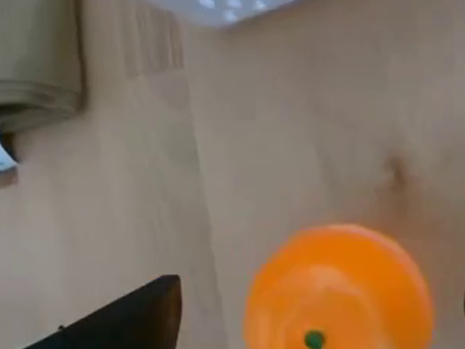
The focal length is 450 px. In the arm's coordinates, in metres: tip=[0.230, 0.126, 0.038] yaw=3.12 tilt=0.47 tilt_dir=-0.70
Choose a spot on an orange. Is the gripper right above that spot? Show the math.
Orange: at (340, 308)
Spot straight below the gripper: (323, 292)
Error right in the picture ≈ 0.005 m
Error up in the picture ≈ -0.003 m
Picture right, in the arm's axes = (cos(yaw), sin(yaw)) = (cos(3.12), sin(3.12)) = (-1.000, 0.022)
Picture up, in the arm's axes = (-sin(yaw), cos(yaw)) = (-0.022, -1.000)
Move = error right × picture right + error up × picture up = 0.005 × (-1.000, 0.022) + (-0.003) × (-0.022, -1.000) = (-0.005, 0.003) m
Target = tip + move = (0.230, 0.126) + (-0.005, 0.003) = (0.225, 0.129) m
Length of the move = √((-0.005)² + 0.003²) = 0.006 m
Lined up (within 0.02 m)? 0.006 < 0.02, so yes
